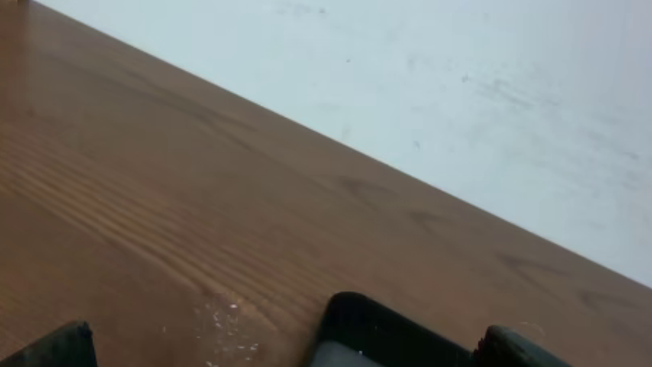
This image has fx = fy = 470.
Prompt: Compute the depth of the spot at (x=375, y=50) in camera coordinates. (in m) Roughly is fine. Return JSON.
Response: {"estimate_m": 0.56}

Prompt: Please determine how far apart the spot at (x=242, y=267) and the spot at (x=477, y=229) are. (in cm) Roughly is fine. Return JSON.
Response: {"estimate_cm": 32}

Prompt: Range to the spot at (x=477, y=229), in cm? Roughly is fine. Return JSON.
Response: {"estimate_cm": 57}

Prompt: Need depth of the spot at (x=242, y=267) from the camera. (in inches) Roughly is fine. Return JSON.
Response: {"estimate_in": 14}

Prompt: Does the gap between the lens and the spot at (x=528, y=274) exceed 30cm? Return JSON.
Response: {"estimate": true}

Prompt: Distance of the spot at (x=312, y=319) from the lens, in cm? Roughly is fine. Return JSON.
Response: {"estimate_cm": 34}

